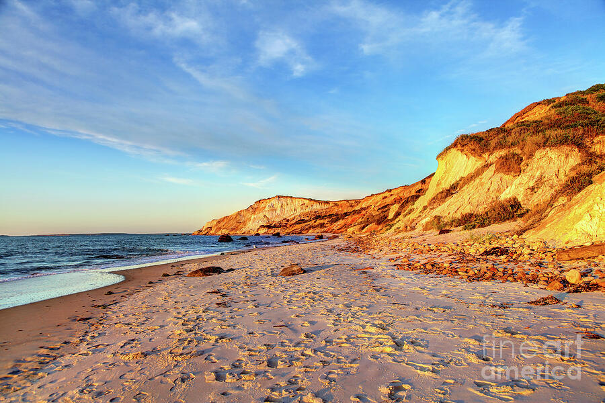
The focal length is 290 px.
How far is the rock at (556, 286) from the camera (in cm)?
509.4
